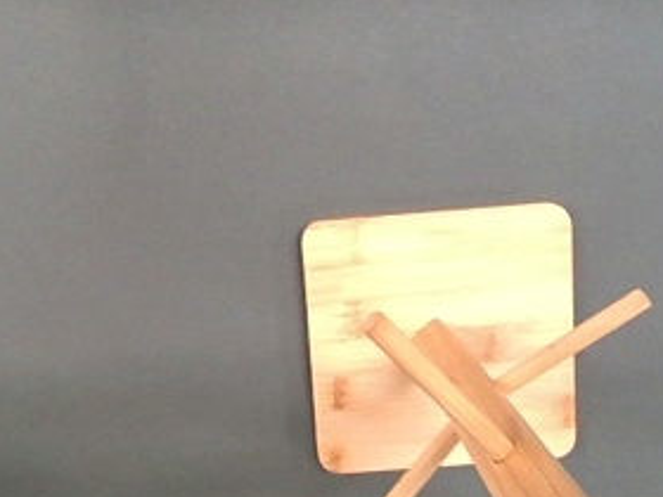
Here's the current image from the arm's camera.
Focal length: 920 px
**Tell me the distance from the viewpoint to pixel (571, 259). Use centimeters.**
57.2cm

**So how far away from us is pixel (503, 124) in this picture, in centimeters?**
56.8cm

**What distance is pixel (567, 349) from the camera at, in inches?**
16.7in

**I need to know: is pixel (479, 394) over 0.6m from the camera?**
no

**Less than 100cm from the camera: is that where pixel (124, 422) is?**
yes

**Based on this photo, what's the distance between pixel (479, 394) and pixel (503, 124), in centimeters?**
20.2cm

